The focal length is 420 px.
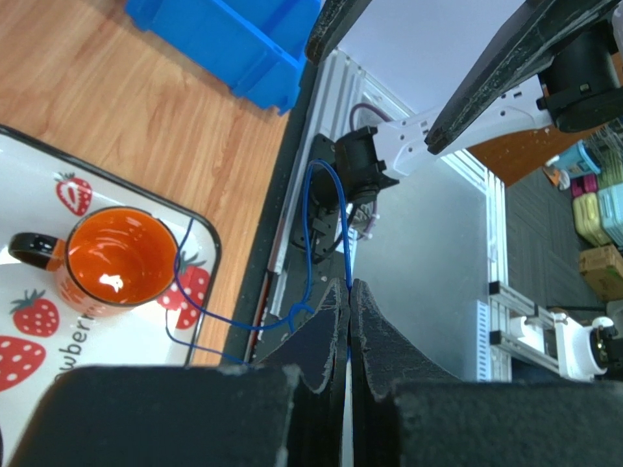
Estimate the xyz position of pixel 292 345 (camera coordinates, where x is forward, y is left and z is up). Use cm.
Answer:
(8.8, 0.4, -2.3)

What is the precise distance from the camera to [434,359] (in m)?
0.708

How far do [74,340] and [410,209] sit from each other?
57.3cm

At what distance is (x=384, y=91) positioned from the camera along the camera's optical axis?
2.760 feet

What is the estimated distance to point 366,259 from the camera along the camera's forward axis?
2.217ft

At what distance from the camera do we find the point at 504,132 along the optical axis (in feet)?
1.483

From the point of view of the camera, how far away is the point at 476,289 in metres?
0.851

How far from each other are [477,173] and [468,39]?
0.356m

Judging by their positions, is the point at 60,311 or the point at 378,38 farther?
the point at 378,38

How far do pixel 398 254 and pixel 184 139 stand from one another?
393mm

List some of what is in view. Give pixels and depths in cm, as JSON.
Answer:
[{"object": "mug", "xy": [115, 257], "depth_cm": 42.7}]

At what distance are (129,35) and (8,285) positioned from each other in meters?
0.322

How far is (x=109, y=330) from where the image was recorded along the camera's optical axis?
0.425 m

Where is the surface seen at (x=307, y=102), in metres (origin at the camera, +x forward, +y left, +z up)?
(0.704, 0.005, 0.218)

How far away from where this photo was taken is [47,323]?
15.68 inches

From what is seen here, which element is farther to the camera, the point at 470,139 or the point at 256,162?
the point at 256,162

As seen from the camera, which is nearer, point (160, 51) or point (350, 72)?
point (160, 51)

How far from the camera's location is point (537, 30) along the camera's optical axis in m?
0.123
